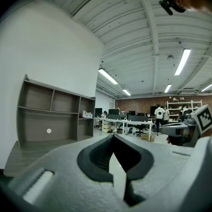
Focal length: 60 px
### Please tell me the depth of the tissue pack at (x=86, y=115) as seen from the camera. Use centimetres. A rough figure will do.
I'd estimate 84 cm.

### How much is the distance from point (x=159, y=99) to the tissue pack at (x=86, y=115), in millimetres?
Approximately 5227 mm.

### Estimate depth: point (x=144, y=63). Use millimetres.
Depth: 1765 mm.

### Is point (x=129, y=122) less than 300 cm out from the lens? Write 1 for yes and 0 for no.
1

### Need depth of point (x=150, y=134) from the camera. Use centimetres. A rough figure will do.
256 cm.

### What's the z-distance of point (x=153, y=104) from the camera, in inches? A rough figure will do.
Close to 157 in.

